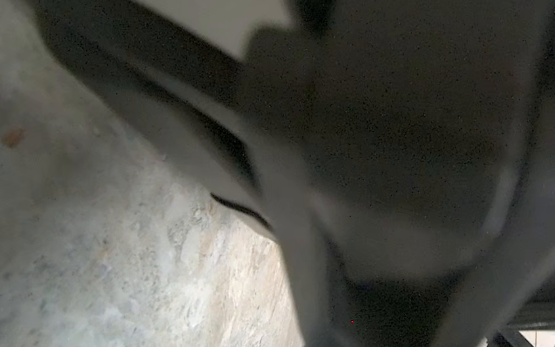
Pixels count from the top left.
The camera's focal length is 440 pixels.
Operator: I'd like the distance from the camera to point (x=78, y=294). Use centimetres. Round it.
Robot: roughly 11 centimetres
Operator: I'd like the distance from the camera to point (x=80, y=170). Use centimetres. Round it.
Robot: roughly 10 centimetres
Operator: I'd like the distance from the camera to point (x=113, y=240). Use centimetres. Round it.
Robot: roughly 12 centimetres
